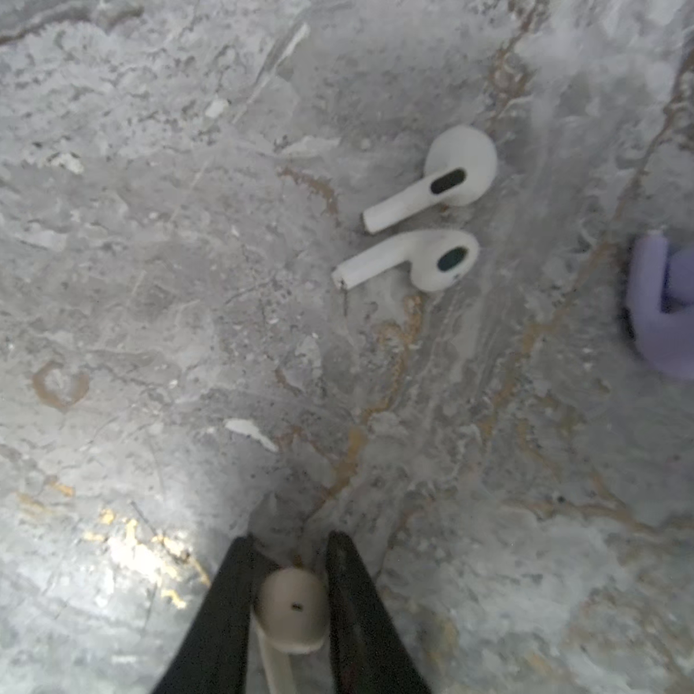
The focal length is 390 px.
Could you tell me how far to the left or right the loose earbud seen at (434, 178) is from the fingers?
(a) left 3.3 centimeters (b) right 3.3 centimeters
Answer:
(b)
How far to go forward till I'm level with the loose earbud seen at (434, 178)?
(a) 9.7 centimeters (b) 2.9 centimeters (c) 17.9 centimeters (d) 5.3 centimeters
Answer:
(b)
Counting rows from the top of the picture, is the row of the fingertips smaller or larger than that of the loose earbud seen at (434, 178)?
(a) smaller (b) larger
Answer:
(b)
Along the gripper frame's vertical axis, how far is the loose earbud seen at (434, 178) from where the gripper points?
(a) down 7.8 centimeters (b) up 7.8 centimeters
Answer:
(b)
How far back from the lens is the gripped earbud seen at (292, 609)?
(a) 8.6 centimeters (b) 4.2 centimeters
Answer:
(a)
